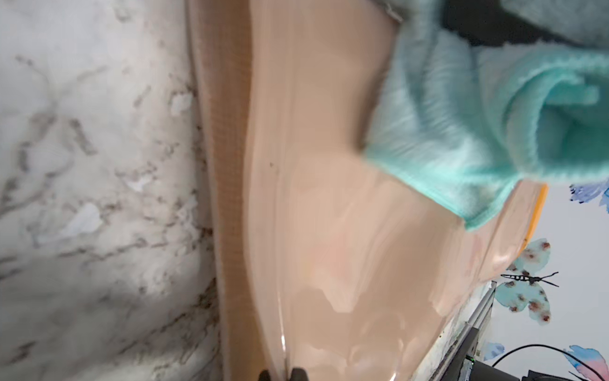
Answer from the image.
depth reading for the point at 176,37 ... 0.07 meters
depth reading for the point at 387,30 ... 0.11 meters
depth reading for the point at 217,230 ... 0.09 meters
depth reading for the point at 229,302 ... 0.09 meters
depth reading for the point at 224,325 ... 0.09 meters
depth reading for the point at 102,51 ... 0.06 meters
the point at 217,230 distance from the point at 176,37 ... 0.05 meters
